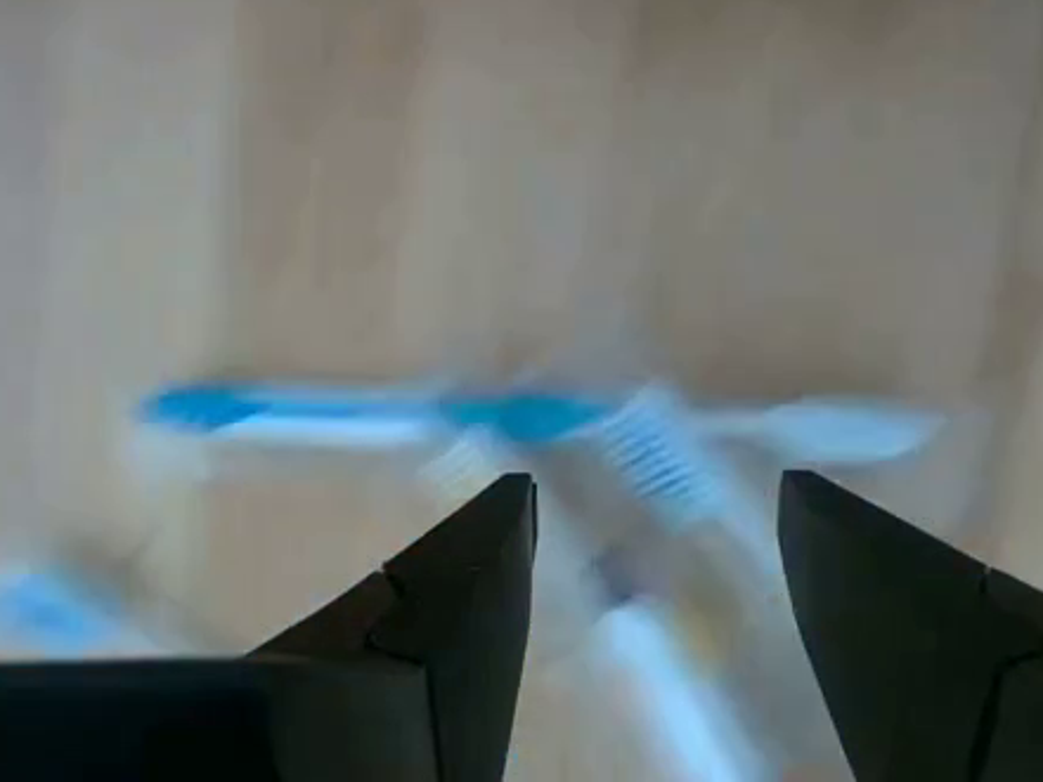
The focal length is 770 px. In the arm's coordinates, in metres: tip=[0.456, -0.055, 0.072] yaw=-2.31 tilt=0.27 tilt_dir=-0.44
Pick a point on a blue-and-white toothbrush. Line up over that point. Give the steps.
Blue-and-white toothbrush: pixel (528, 419)
Where the gripper would land: (650, 417)
Error right in the picture: about -0.029 m
Error up in the picture: about -0.001 m
Picture right, in the arm's axes = (cos(yaw), sin(yaw)) = (cos(-2.31), sin(-2.31)) = (-0.674, -0.739)
Picture up, in the arm's axes = (-sin(yaw), cos(yaw)) = (0.739, -0.674)
Move = error right * picture right + error up * picture up = -0.029 * (-0.674, -0.739) + (-0.001) * (0.739, -0.674) = (0.019, 0.022) m
Target = tip + move = (0.456, -0.055) + (0.019, 0.022) = (0.475, -0.033) m
Distance to move = sqrt(0.019^2 + 0.022^2) = 0.029 m
Lined up before moving (within 0.02 m)? 0.029 >= 0.02, so no
